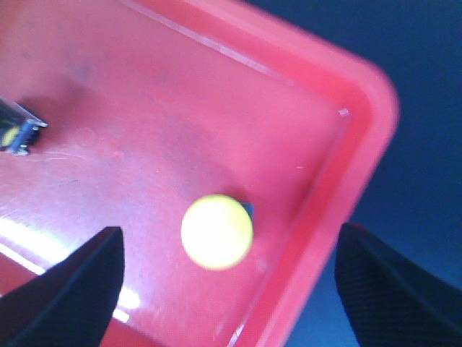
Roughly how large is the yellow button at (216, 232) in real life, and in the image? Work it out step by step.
True size ≈ 4.1 cm
Edges: (216, 194), (216, 269)
Size in the image = 269 - 194 = 75 px
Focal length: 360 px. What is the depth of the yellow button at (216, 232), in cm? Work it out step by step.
Distance from the camera = focal length * true size / size in the image = 360 * 4.1 / 75 = 19.7 cm
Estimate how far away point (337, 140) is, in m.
0.269
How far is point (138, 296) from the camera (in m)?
0.267
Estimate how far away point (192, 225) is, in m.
0.198
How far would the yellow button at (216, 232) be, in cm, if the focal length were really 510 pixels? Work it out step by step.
Distance from the camera = focal length * true size / size in the image = 510 * 4.1 / 75 = 27.9 cm
